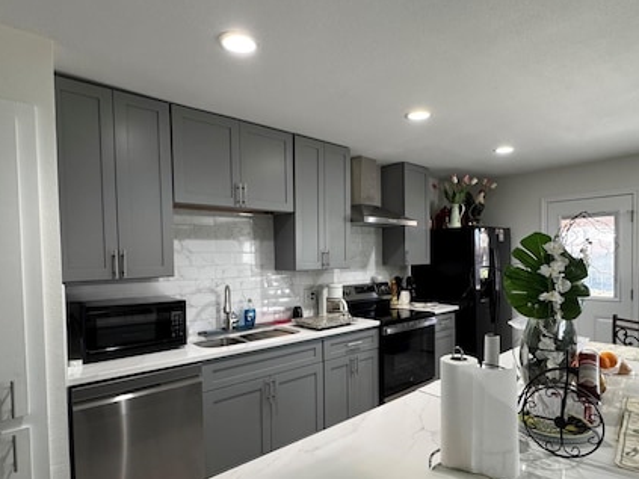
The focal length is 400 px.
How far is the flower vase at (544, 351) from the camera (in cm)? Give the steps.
Endpoints: (527, 319), (527, 383)
Real size ≈ 21.1 cm
Apparent size = 383 − 319 = 64 px
Distance from the camera = focal length × real size ÷ apparent size = 400 × 21.1 ÷ 64 = 131.9 cm
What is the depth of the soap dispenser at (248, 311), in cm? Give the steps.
Endpoints: (250, 298), (248, 328)
Real size ≈ 22.8 cm
Apparent size = √((250 − 248)² + (328 − 298)²) = 30 px
Distance from the camera = focal length × real size ÷ apparent size = 400 × 22.8 ÷ 30 = 304.0 cm
